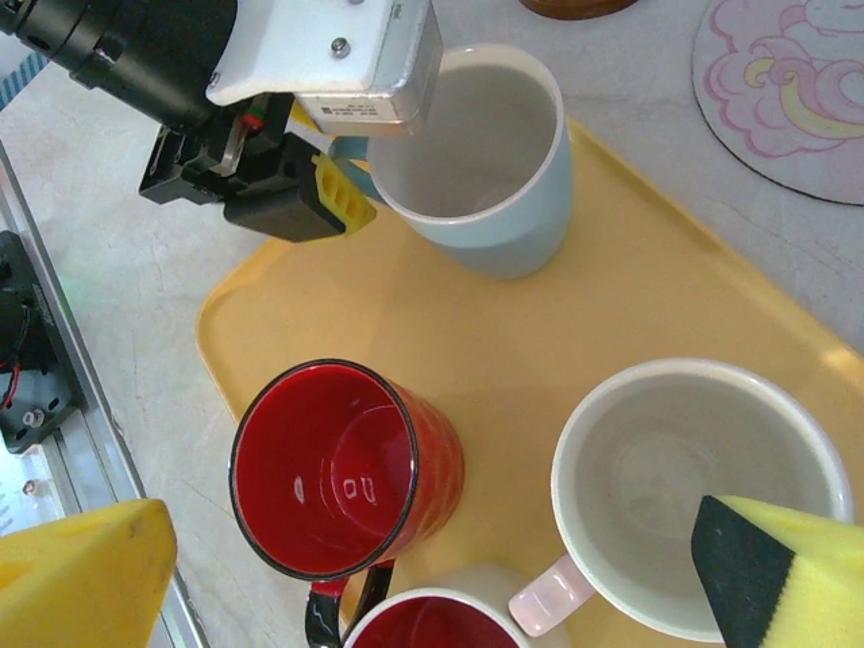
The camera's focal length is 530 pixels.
If the camera faces along -z, as in OpenGL, which would have the larger z coordinate, the pale blue-grey cup at (x=481, y=181) or the pink handle at (x=556, y=594)?
The pink handle.
After trading the spots of the white mug at (x=670, y=432) and the pale blue-grey cup at (x=481, y=181), which way would the pale blue-grey cup at (x=481, y=181) have moved in the picture, right or left?
Right.
In a camera coordinate system whose z axis points into the scene, would the pale blue-grey cup at (x=481, y=181) sit at a higher z than the pink handle at (x=556, y=594)?
Yes.
After a horizontal flip of this frame, like a selfie preview, where would the white mug at (x=670, y=432) appear: left or right?
Left.
